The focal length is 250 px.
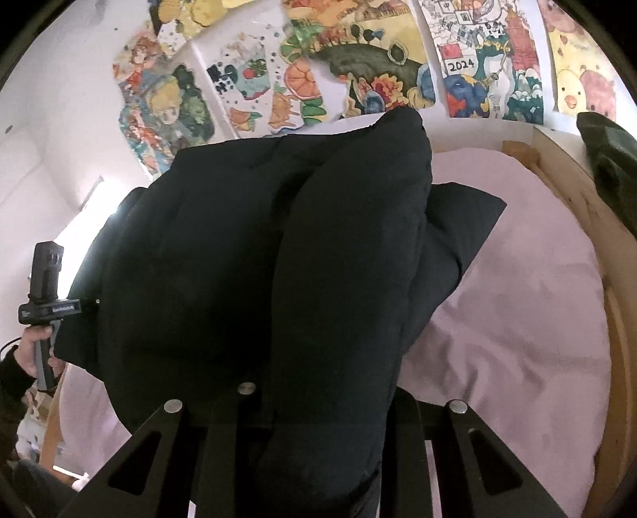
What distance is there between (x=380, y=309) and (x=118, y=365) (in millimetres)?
171

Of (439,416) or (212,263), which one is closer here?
(439,416)

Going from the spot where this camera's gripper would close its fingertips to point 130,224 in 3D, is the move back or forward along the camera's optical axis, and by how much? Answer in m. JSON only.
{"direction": "forward", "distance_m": 0.029}

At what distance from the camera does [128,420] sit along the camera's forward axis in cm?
10.5

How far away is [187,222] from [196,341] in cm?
7.6

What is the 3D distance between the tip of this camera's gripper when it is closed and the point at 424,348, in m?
0.145

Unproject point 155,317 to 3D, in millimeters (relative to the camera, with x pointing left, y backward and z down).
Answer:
(97, -126, 25)

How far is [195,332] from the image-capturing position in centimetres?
12.1

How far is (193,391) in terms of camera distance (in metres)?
0.109

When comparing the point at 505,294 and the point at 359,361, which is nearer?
the point at 359,361

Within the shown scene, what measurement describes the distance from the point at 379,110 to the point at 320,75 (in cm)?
15.7

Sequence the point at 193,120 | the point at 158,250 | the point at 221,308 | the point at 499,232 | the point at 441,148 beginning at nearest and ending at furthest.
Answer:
the point at 221,308 < the point at 158,250 < the point at 499,232 < the point at 441,148 < the point at 193,120

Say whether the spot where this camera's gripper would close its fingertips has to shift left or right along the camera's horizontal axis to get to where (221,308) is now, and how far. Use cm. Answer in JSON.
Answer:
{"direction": "left", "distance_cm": 5.0}

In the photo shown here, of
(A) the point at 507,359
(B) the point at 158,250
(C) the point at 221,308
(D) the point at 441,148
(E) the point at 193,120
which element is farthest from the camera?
(E) the point at 193,120

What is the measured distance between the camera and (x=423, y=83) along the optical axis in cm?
35.9

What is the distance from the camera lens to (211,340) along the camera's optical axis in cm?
12.0

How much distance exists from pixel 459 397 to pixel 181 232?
26.3 centimetres

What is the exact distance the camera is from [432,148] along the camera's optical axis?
0.468 meters

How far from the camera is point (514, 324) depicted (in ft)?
0.606

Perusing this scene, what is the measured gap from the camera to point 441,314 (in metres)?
0.233

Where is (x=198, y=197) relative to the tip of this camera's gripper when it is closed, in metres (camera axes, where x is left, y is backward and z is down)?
(0.082, -0.020, -0.091)

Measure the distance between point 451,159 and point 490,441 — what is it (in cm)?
47.8

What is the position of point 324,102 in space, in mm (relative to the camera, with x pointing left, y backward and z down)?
(-23, -465, -408)

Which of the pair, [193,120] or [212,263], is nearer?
[212,263]

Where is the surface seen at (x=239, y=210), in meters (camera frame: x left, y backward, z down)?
(0.044, -0.134, -0.039)

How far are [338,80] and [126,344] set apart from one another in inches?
23.25

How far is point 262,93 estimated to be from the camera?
1.537ft
